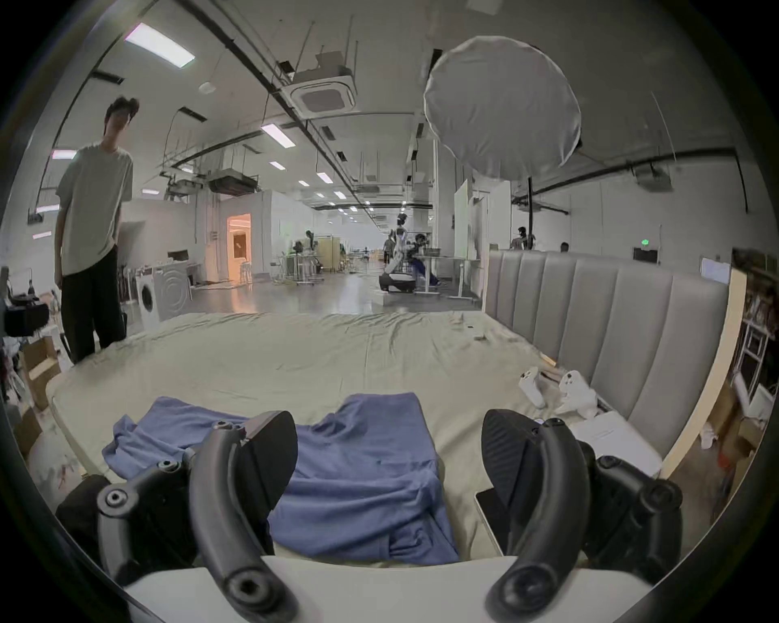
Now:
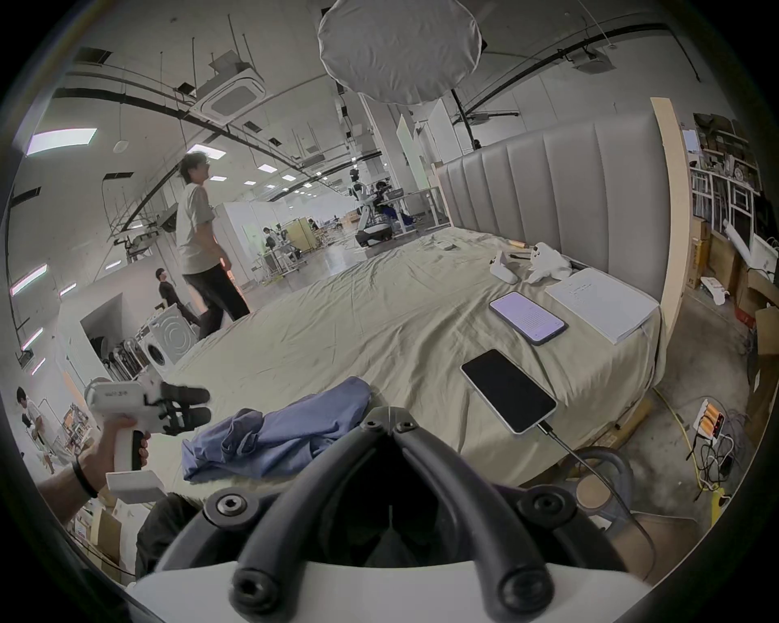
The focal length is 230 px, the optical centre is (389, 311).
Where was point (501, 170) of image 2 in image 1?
[561, 282]
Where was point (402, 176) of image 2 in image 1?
[443, 237]
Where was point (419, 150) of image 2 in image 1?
[469, 218]
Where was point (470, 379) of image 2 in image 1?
[483, 512]
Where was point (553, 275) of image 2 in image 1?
[580, 412]
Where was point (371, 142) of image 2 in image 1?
[426, 193]
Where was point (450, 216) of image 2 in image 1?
[485, 300]
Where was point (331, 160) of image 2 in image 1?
[383, 195]
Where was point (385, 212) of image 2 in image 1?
[415, 264]
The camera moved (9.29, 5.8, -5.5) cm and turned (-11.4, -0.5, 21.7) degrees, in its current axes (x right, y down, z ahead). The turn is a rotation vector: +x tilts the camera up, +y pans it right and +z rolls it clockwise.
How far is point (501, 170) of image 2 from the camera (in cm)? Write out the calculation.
Match in image 1: (561, 282)
Lens distortion: too large to triangulate
Estimated depth ≈ 59.9 cm
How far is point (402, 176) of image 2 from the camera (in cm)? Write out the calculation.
Match in image 1: (443, 237)
Lens distortion: too large to triangulate
Estimated depth ≈ 520.4 cm
